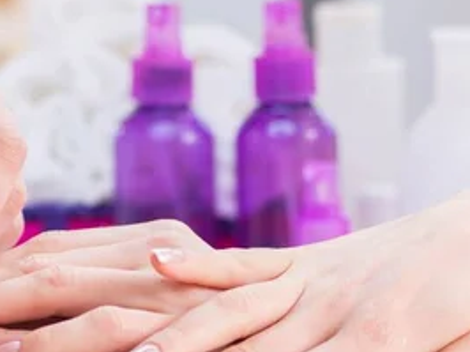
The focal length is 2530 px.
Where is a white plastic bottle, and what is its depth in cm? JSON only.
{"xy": [361, 107], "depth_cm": 132.8}
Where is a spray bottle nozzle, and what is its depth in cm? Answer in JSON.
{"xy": [285, 53], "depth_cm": 123.8}
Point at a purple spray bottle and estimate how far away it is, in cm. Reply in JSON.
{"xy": [287, 145], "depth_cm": 125.5}
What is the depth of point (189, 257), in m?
1.02
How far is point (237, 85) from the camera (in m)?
1.37
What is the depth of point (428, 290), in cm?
100.7
